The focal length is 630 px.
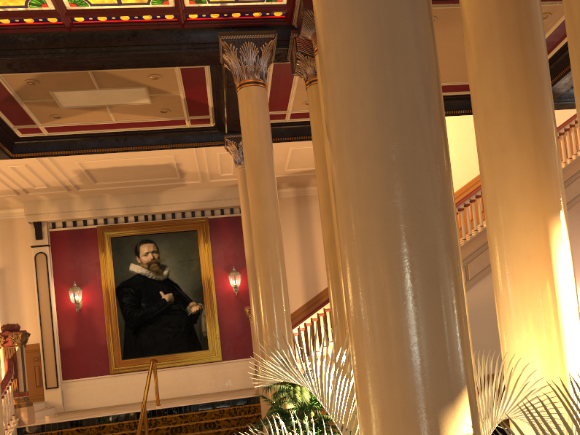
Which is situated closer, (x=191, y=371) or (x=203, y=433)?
(x=203, y=433)

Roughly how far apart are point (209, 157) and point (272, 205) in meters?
6.00

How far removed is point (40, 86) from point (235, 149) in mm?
2990

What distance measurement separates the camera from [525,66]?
2754 mm

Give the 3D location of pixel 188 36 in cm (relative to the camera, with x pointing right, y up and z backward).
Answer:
(-120, 210, -808)

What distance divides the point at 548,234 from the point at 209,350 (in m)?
13.0

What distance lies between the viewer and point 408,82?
1.78 m

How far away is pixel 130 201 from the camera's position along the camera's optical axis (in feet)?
49.8

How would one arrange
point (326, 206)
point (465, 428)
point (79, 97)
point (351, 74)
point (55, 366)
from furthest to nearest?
point (55, 366) > point (79, 97) > point (326, 206) > point (351, 74) > point (465, 428)

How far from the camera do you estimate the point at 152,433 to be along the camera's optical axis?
33.7 feet

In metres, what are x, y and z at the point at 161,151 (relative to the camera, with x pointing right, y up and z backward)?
(-2.42, 1.21, -12.64)

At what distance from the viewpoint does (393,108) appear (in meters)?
1.76

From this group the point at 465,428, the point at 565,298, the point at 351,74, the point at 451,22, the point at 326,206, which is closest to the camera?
the point at 465,428

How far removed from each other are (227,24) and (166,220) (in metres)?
8.10

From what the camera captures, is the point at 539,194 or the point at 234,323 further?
the point at 234,323

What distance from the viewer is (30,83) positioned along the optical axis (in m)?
9.24

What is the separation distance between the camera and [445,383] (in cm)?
161

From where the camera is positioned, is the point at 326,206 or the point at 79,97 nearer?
the point at 326,206

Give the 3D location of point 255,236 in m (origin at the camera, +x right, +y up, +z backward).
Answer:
(-0.39, -0.23, -7.44)

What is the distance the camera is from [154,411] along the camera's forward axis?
1090cm

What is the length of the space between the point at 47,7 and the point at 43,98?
2.41m

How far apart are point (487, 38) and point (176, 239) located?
43.2ft

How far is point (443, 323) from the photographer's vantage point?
1.65 meters
